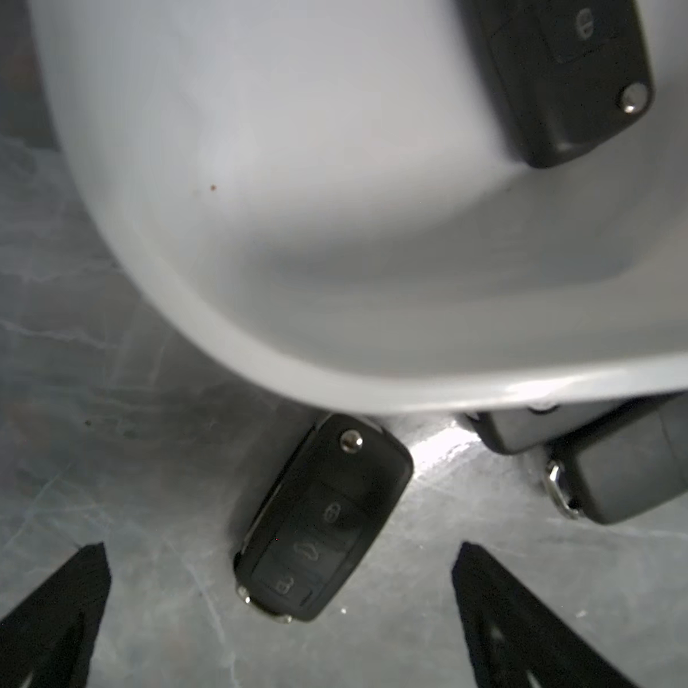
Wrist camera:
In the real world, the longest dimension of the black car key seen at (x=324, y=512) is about 67 mm.
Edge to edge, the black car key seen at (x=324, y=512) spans 34 mm.
